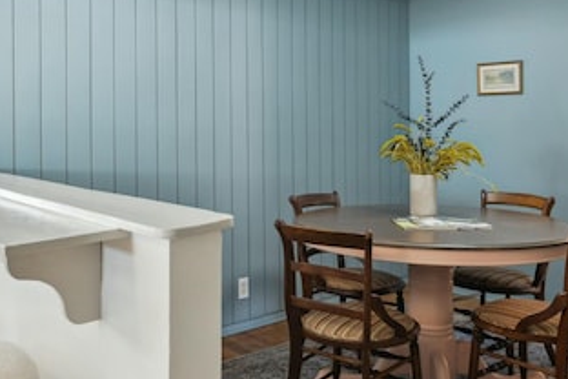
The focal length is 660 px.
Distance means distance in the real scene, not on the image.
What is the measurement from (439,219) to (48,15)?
2.08 metres

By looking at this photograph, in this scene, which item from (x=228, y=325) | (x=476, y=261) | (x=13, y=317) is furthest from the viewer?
(x=228, y=325)

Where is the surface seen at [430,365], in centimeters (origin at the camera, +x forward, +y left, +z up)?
(284, -61, -72)

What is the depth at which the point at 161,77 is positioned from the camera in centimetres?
351

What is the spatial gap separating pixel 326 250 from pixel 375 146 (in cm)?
237

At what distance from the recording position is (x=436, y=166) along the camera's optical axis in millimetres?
3105

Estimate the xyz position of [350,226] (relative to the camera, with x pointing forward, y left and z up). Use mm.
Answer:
(2857, -283, -155)

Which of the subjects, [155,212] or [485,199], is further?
[485,199]

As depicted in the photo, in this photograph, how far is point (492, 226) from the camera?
2855mm

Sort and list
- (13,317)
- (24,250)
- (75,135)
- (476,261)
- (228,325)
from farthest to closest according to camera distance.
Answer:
(228,325), (75,135), (476,261), (13,317), (24,250)

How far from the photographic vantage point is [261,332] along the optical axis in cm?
396

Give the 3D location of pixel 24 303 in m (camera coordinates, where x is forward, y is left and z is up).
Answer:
(1.82, 0.70, -0.31)

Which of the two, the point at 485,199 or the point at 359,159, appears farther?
the point at 359,159

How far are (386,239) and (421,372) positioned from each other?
59 centimetres

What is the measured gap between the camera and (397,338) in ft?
7.79

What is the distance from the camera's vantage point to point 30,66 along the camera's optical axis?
10.0 ft

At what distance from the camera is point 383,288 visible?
119 inches

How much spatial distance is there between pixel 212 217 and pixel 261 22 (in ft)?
9.22

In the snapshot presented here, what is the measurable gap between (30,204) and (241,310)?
2.39 m

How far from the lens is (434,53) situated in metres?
4.73

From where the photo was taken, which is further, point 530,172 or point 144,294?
point 530,172

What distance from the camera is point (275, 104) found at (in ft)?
13.3

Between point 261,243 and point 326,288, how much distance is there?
1.13 m
